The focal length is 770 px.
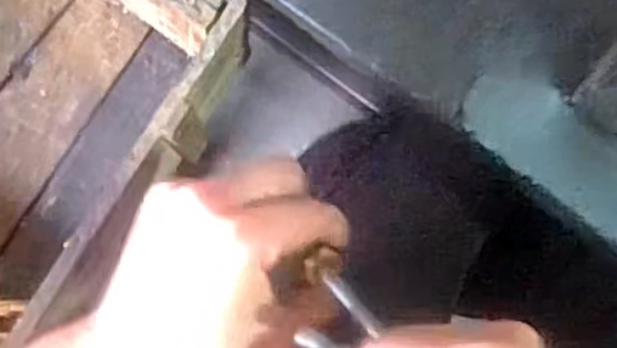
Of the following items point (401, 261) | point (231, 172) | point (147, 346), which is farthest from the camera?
point (231, 172)

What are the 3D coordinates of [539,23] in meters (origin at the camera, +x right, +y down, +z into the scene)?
(0.124, -0.080, 0.408)

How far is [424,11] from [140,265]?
0.650 ft

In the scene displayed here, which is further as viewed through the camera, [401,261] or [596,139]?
[401,261]

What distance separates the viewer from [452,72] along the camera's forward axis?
40.1cm

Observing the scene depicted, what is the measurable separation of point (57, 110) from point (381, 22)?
0.944 ft

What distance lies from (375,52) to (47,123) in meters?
0.289

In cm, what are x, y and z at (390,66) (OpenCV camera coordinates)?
(4.3, -5.6, 40.3)

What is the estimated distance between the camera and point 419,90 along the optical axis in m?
0.400

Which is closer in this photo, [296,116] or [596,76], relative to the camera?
[596,76]

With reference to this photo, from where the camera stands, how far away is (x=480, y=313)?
0.540 m

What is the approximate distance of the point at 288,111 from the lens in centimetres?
99.2

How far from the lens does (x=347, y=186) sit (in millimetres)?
560

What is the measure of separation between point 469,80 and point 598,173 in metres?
0.086

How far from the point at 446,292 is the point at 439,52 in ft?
0.686

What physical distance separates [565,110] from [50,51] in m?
0.379

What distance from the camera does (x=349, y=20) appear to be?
1.325 ft

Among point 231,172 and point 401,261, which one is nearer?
point 401,261

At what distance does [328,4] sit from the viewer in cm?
40.3

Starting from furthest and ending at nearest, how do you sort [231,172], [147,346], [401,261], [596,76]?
[231,172] → [401,261] → [596,76] → [147,346]

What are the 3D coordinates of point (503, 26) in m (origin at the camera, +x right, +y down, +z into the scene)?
(0.104, -0.078, 0.406)

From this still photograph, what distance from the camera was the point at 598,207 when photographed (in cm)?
40.2

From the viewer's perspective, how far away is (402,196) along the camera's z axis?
55.5 centimetres
